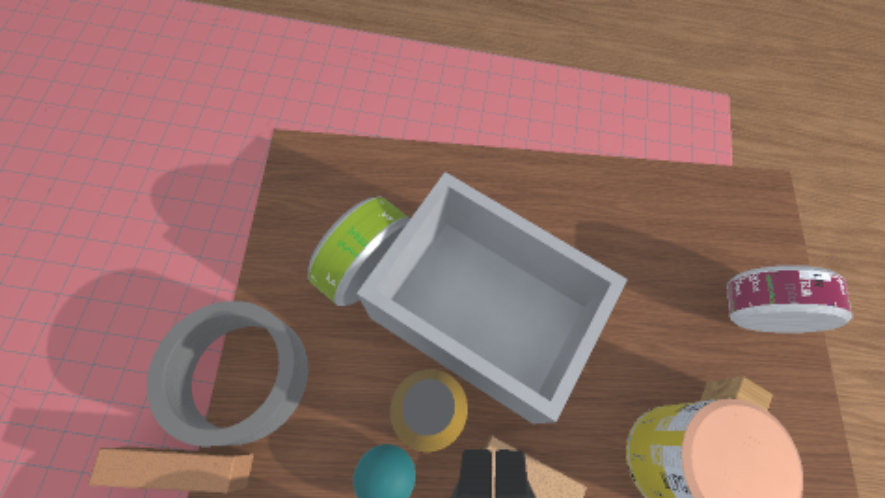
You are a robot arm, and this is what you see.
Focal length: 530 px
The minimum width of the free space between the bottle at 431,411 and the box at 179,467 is 4.2 in.
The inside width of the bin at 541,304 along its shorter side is 3.6 in.
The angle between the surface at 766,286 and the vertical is 40°.
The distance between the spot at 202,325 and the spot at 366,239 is 5.3 in.
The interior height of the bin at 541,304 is 3.0 in.
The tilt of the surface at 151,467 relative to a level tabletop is 0°.
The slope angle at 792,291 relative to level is 27°.
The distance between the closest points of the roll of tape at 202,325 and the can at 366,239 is 1.3 in.
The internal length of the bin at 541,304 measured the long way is 5.4 in.
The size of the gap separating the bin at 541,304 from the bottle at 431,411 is 0.4 in.
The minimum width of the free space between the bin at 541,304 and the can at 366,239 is 0.2 in.
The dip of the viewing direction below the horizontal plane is 72°.
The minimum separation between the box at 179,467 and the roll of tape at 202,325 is 0.2 in.
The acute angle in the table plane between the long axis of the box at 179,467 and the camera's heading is 87°.
